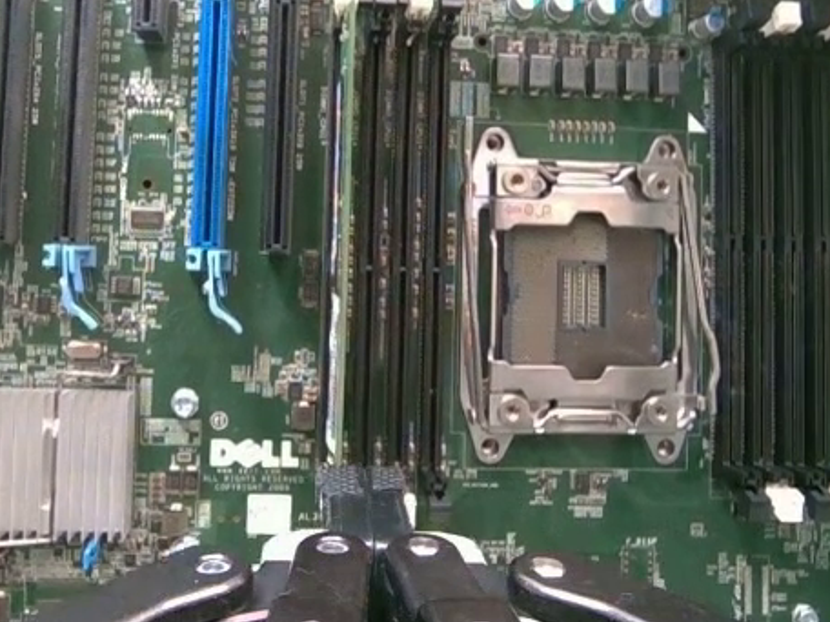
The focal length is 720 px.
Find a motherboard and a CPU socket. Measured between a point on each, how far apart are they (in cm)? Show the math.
Motherboard: at (275, 150), depth ≈ 21.8 cm
CPU socket: at (581, 310), depth ≈ 22.3 cm
Difference in the image plane ≈ 10.7 cm
Depth difference = 22.3 - 21.8 = 0.5 cm
Straight-line distance = sqrt(difference in the image plane^2 + depth difference^2) = sqrt(10.7^2 + 0.5^2) = 10.7 cm
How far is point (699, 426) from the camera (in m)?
0.224
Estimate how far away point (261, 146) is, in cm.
22.2
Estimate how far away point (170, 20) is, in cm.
22.3
